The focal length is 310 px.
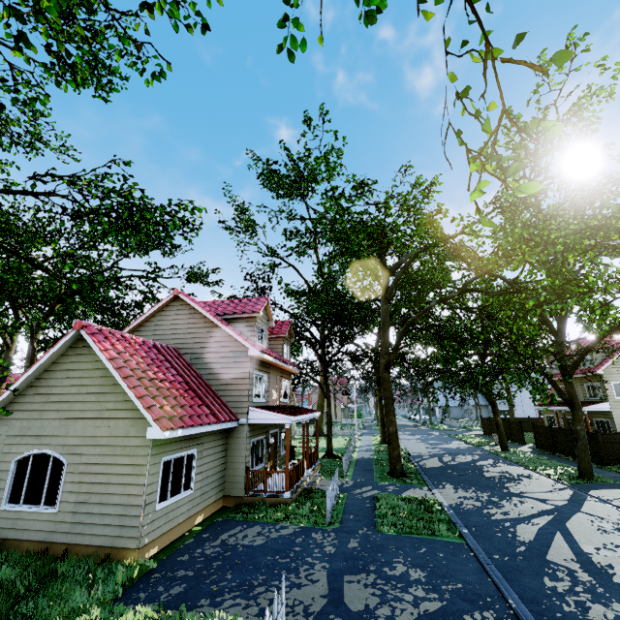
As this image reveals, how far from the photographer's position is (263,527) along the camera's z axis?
10.5m

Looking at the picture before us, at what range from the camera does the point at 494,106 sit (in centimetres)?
274

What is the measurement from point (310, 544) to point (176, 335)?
10682mm

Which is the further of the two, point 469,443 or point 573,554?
point 469,443

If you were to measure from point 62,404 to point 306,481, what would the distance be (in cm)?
1096

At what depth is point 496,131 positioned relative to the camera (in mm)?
2670

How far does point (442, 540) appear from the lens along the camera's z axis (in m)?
9.83

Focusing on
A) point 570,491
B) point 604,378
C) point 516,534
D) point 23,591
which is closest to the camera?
point 23,591

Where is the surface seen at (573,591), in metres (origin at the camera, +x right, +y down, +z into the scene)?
(6.09, 6.52, 7.18)

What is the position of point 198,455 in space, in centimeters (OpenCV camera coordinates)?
(-404, 527, 1120)

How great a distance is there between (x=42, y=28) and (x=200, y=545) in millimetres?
12371

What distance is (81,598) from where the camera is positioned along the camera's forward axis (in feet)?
20.9

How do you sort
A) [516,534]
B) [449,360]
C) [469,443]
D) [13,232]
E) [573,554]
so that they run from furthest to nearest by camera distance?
[469,443] → [13,232] → [449,360] → [516,534] → [573,554]

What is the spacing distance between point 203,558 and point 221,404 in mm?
5670

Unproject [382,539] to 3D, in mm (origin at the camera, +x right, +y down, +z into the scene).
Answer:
(2268, 7200, 9742)

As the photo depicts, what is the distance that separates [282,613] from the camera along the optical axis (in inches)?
213

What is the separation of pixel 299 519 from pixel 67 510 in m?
7.19

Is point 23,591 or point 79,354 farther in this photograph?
point 79,354

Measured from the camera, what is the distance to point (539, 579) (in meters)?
7.66

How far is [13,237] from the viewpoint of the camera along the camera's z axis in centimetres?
2802

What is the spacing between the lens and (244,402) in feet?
45.3

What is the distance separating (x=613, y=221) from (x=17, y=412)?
24093 millimetres

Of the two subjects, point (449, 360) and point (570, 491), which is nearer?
point (570, 491)
